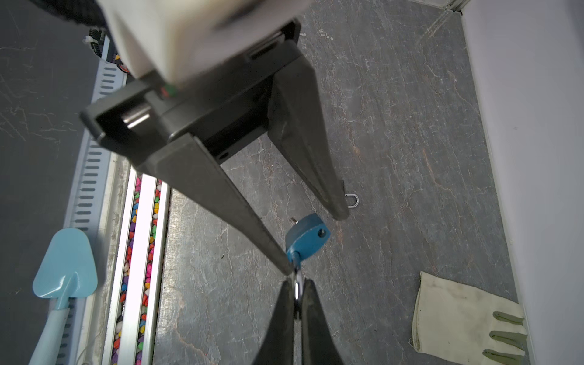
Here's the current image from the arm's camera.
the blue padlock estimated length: 2.4 cm
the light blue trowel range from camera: 27.9 cm
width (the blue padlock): 1.7 cm
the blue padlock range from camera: 10.3 cm
